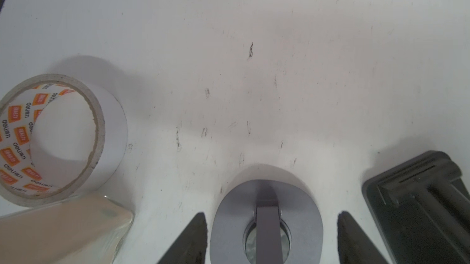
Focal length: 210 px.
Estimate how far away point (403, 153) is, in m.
0.17
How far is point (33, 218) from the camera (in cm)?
11.4
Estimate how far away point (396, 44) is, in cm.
18.7
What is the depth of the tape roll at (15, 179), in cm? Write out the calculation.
Physical size ≈ 8.9 cm
Opposite edges: (35, 76), (70, 195)
Size in pixels = √((70 − 35)² + (195 − 76)²) = 124 px
Distance = focal length × physical size / size in pixels = 210 × 8.9 / 124 = 15.1 cm
